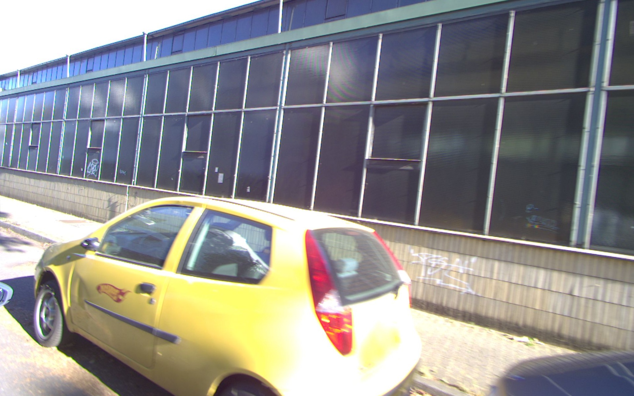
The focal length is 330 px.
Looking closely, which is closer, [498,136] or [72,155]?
[498,136]

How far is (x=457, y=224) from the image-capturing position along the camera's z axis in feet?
15.5

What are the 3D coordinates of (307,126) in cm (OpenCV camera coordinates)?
(-20, -148, 622)

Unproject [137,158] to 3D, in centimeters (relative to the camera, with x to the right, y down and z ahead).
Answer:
(-509, -130, 917)

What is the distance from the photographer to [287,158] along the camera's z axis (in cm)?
638

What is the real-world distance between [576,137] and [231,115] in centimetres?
621

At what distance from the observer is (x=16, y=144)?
46.6 feet

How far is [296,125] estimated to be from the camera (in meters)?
6.38

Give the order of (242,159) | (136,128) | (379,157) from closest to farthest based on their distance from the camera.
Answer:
(379,157) < (242,159) < (136,128)

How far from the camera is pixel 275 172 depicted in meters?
6.65

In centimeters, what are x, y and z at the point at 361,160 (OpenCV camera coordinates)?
(73, -77, 555)

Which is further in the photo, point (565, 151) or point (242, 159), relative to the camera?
point (242, 159)

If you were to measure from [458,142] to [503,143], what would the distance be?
1.91 ft

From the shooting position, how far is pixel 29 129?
527 inches

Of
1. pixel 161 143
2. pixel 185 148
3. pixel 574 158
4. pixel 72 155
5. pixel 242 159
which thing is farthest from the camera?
pixel 72 155

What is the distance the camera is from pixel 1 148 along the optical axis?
48.8ft

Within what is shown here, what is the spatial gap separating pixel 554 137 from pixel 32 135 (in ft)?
57.3

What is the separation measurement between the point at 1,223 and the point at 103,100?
14.4ft

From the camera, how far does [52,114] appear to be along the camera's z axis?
12301 millimetres

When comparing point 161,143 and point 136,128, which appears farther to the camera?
point 136,128

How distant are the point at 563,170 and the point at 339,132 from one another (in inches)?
132

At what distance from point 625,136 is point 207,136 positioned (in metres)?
7.45

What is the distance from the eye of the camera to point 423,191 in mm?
5083
